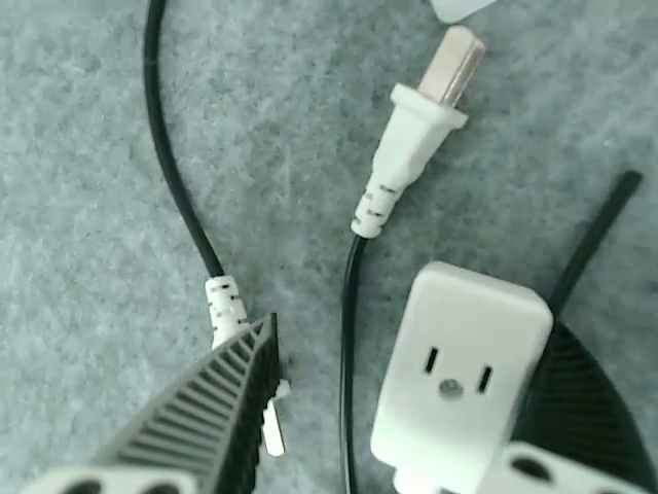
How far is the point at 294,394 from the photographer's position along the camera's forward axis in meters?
0.14

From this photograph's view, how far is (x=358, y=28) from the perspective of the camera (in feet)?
0.43

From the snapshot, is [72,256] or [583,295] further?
[72,256]

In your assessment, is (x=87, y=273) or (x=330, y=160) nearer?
(x=330, y=160)

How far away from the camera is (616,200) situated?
11.0cm

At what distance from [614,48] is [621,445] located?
9.0 cm

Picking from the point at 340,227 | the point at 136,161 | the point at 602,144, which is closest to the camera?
the point at 602,144

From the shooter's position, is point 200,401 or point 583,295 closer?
point 200,401

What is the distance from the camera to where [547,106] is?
4.58 inches

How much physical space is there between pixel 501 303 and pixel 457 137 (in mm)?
47

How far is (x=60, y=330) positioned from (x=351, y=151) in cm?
12.7

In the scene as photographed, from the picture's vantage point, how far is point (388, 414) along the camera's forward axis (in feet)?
0.37

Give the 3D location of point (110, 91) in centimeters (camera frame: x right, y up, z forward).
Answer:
(-7.5, 5.4, 16.1)

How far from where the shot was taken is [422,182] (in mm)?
127

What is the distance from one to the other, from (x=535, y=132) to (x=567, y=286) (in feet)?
0.13

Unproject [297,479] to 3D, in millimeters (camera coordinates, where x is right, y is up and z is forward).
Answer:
(-9, -71, 143)

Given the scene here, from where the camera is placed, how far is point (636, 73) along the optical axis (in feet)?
0.36

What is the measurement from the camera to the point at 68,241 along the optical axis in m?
0.17

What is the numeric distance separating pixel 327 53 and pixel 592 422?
0.368ft

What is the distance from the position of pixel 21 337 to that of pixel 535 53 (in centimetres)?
19.9

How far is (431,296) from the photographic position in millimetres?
109

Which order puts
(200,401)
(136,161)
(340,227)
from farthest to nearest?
1. (136,161)
2. (340,227)
3. (200,401)

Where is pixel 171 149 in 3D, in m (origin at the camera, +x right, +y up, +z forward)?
(-0.051, 0.032, 0.153)
